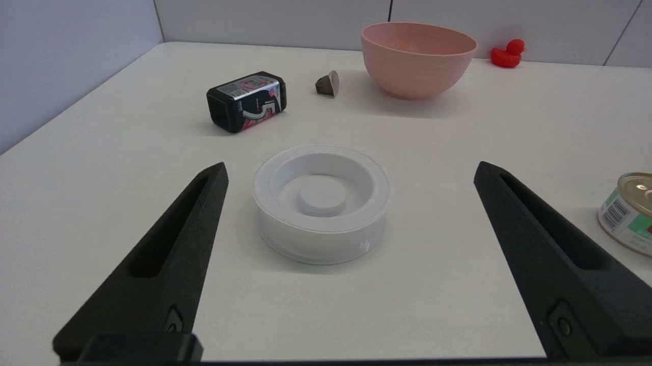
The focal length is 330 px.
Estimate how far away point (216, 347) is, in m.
0.183
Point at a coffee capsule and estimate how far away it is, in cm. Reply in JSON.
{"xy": [328, 84], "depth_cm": 43.4}
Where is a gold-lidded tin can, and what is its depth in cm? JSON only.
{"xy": [628, 211], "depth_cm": 24.8}
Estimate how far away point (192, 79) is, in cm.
47.2
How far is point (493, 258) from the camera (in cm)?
23.9
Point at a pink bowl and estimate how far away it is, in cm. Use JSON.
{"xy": [417, 59], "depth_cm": 37.1}
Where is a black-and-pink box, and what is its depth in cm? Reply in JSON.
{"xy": [247, 101], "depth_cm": 34.8}
